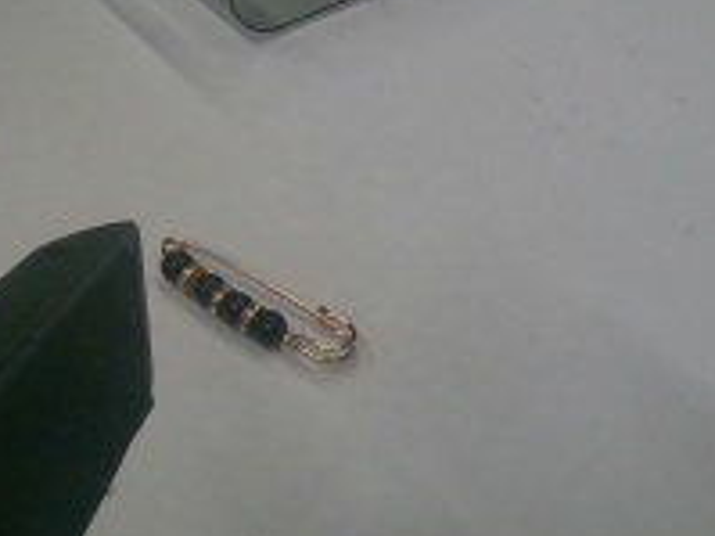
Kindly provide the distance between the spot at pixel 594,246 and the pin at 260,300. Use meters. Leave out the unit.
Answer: 0.081
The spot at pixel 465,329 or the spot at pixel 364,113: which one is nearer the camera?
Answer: spot at pixel 465,329
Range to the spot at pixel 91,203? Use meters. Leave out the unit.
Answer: 0.199
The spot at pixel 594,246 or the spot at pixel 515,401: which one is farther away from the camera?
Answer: spot at pixel 594,246
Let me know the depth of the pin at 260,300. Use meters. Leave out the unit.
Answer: 0.178
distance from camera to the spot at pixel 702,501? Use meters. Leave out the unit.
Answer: 0.146
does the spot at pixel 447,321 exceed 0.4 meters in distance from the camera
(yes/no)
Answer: no
